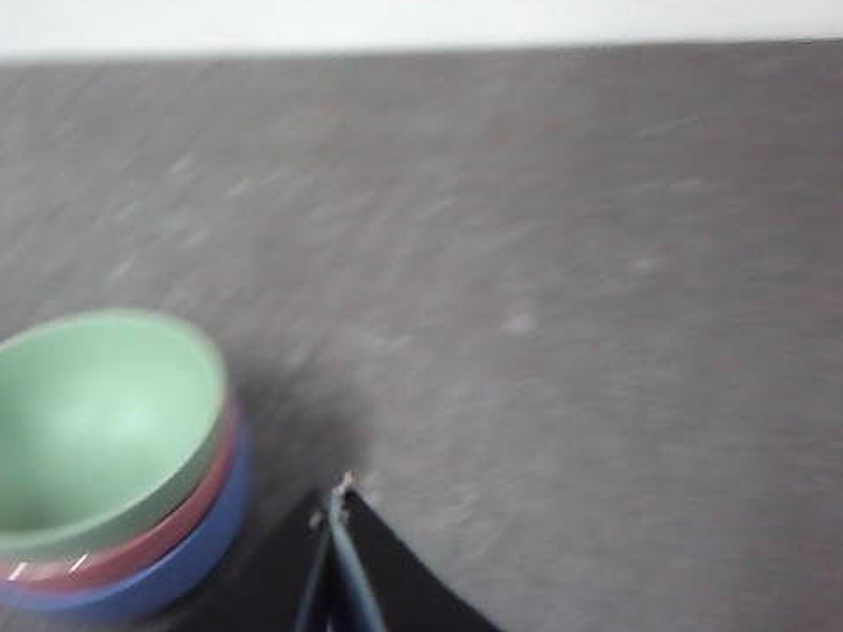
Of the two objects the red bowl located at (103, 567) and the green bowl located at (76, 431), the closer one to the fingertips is the red bowl.
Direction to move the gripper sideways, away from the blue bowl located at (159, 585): right.
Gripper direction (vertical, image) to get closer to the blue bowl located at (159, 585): down.
